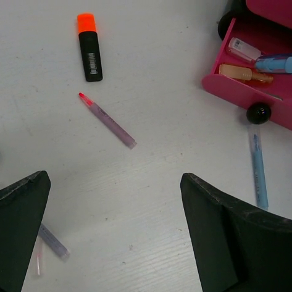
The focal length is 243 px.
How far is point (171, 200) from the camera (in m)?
0.315
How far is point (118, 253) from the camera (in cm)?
29.2
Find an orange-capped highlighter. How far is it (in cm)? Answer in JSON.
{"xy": [89, 48], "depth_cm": 34.3}
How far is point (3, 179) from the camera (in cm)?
30.0
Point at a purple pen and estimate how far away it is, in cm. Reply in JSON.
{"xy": [108, 122], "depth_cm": 32.6}
